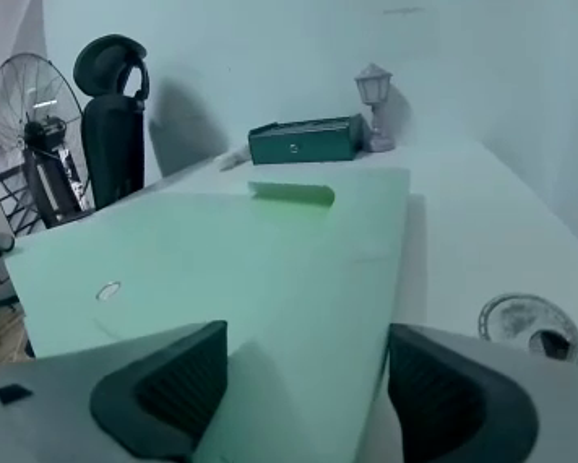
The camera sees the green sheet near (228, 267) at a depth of 16.8 centimeters.
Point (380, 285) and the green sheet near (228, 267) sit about 10.1 centimeters from each other.
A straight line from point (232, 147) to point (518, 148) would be 76.7 centimeters long.
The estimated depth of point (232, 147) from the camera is 72.5 centimeters.
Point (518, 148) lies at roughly 38.6 centimeters from the camera.
